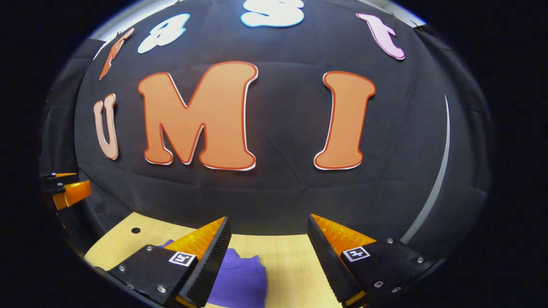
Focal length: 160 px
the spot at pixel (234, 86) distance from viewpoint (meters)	0.32
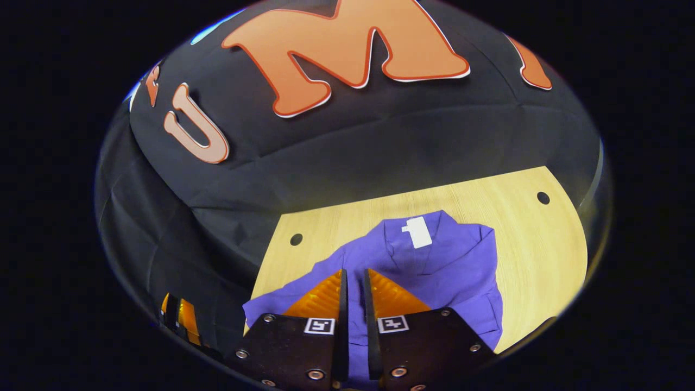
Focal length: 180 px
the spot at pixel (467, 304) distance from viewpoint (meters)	0.22
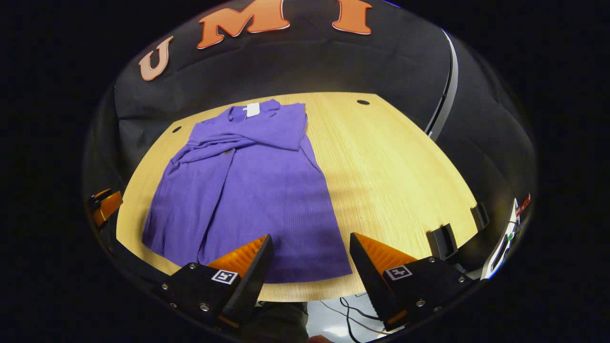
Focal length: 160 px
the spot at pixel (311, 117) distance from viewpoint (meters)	0.43
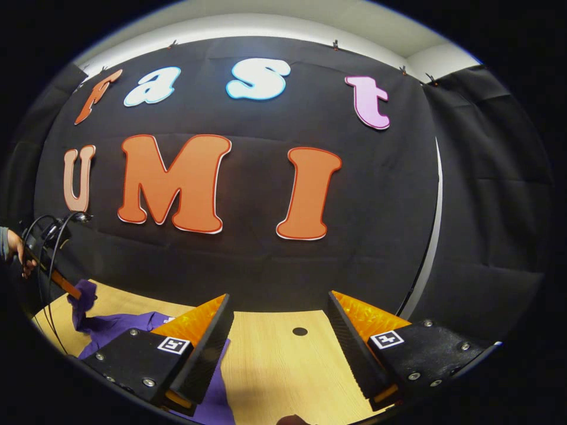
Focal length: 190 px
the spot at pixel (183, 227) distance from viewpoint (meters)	0.48
